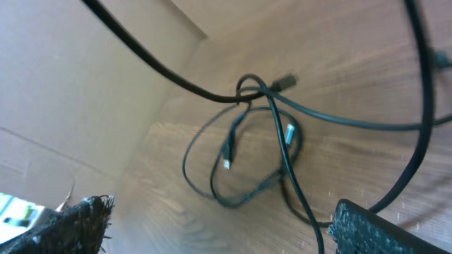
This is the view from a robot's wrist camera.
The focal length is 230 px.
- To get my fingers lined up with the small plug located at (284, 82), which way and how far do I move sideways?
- Right by 9.7 centimetres
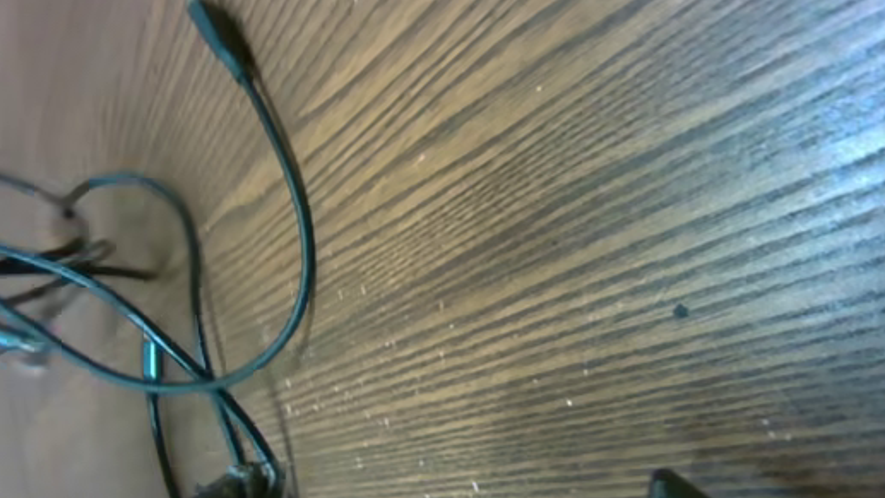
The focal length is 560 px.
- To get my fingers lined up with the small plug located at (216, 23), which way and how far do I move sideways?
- Left by 10.0 centimetres
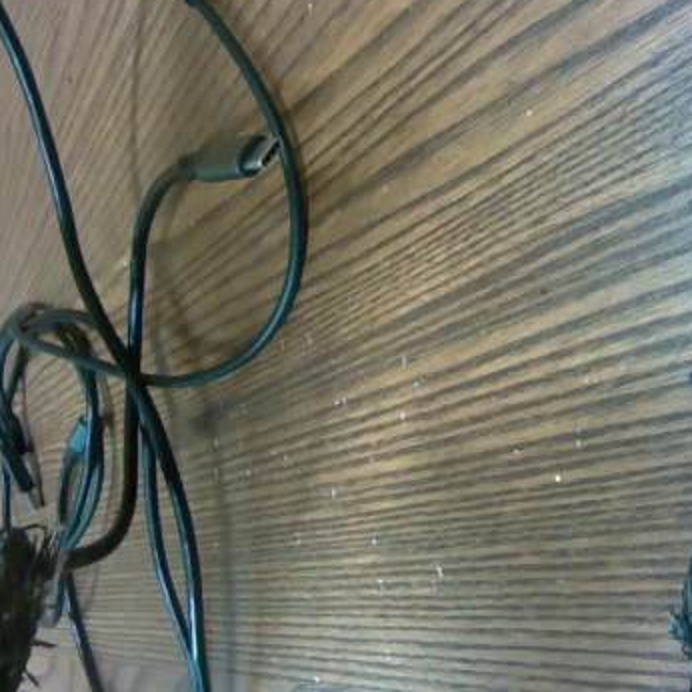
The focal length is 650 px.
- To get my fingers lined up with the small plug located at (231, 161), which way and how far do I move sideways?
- Left by 4.5 centimetres
